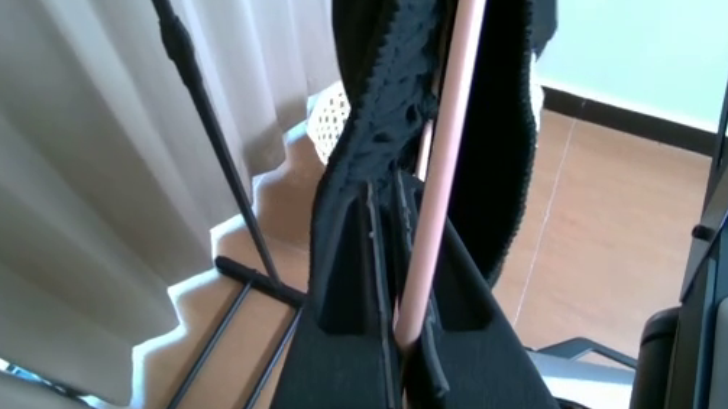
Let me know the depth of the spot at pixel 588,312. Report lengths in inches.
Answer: 46.8
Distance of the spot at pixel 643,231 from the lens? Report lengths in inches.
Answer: 51.8
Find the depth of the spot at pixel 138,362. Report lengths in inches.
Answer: 44.5
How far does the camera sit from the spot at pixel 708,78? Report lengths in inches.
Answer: 50.8
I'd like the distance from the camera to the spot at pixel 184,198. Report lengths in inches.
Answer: 43.4
